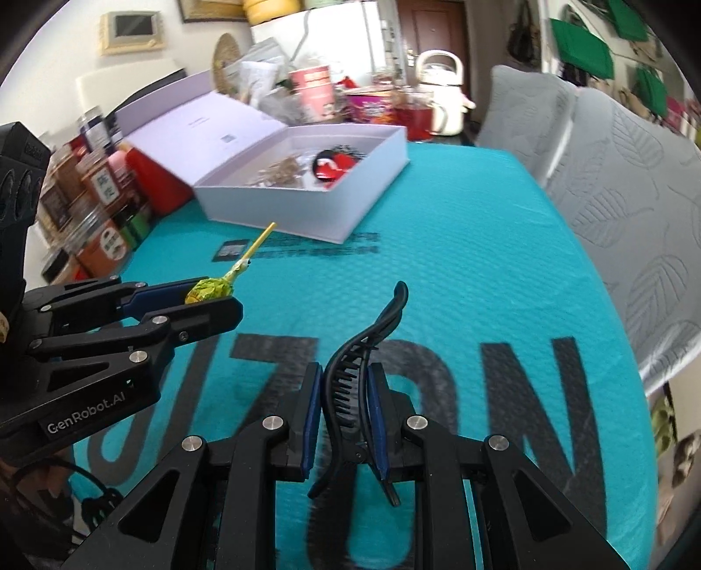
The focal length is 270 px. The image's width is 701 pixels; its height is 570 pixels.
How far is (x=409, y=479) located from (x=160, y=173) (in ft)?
1.690

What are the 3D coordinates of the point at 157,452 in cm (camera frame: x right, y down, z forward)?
(-14.1, 11.5, 14.3)

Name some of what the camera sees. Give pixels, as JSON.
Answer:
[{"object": "hair clip", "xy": [351, 385]}]

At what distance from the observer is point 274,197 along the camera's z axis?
0.823 feet

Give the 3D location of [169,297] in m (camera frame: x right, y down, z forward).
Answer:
(-0.096, -0.001, 0.127)

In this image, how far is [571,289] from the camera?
0.574ft

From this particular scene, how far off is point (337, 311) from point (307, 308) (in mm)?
24

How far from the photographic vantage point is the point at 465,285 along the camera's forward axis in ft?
0.664

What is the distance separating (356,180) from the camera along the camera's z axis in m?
0.250

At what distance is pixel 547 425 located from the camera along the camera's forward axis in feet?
0.394

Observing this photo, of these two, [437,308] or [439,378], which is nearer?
[439,378]

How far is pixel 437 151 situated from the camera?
371 millimetres

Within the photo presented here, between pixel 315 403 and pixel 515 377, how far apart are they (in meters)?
0.137

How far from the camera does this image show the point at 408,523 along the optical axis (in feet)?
0.344

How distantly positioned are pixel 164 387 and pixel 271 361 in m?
0.102

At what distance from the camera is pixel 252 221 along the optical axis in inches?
11.76

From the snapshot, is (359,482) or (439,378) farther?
(439,378)

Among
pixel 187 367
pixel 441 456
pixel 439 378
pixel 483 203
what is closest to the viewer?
pixel 441 456
